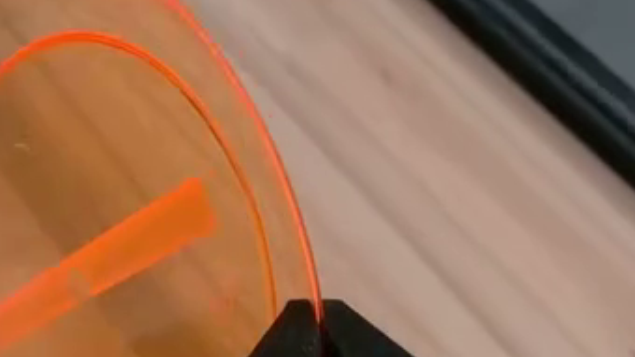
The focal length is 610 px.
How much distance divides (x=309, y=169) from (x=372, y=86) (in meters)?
0.07

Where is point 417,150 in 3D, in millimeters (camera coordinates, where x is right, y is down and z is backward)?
(56, -15, -354)

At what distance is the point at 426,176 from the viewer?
0.35 m

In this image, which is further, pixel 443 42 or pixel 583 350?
pixel 443 42

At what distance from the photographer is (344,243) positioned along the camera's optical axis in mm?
318

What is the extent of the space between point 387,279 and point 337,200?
1.96 inches

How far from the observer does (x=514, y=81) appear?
392 mm

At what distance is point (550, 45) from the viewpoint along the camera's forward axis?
394 mm

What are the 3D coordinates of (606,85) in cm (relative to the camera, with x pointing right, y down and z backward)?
(17.8, -5.7, -39.5)

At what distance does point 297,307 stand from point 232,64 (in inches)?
10.84

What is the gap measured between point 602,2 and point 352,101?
1.57 metres

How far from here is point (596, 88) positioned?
382 mm

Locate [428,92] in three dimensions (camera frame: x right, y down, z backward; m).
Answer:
(0.066, -0.051, -0.375)

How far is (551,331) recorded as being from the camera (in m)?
0.32

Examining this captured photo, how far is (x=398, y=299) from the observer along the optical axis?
1.014 ft

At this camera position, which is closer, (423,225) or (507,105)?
(423,225)

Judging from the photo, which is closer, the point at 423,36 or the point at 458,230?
the point at 458,230

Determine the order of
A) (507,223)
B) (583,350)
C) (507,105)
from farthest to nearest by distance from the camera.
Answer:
(507,105), (507,223), (583,350)

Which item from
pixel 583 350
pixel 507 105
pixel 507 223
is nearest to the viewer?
pixel 583 350

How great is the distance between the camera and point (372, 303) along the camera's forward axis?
30.5 cm

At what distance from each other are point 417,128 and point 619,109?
0.400 feet

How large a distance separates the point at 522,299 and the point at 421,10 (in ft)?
0.64

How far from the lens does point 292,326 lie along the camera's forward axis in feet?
0.30
